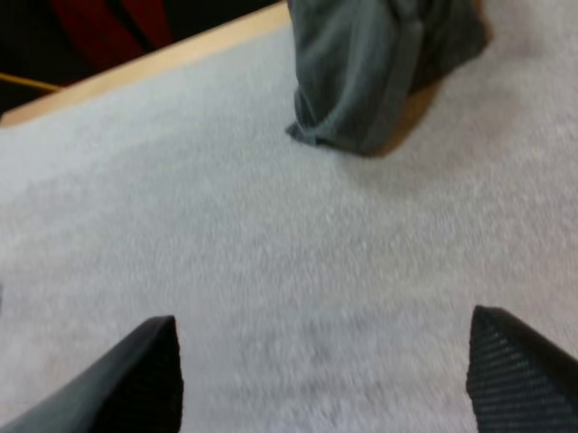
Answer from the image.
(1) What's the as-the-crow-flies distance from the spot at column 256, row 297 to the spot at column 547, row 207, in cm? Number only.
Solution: 22.5
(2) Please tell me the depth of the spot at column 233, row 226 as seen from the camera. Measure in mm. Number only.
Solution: 510
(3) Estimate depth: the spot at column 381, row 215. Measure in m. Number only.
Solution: 0.435
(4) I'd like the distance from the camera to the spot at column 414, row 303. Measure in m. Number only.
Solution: 0.377
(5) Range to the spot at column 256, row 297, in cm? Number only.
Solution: 44.7
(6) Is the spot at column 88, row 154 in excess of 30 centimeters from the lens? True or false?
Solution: True
